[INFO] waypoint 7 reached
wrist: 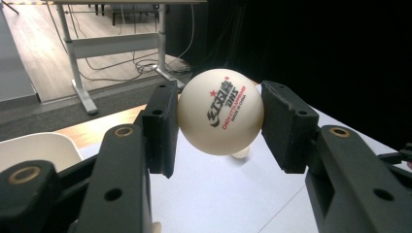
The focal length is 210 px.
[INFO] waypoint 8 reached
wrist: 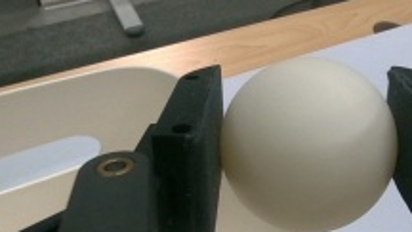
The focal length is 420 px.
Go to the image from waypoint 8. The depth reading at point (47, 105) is 0.2 m.
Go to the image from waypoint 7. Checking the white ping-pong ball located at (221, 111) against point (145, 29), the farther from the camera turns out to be point (145, 29).
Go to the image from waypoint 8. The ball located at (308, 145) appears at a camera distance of 0.1 m.
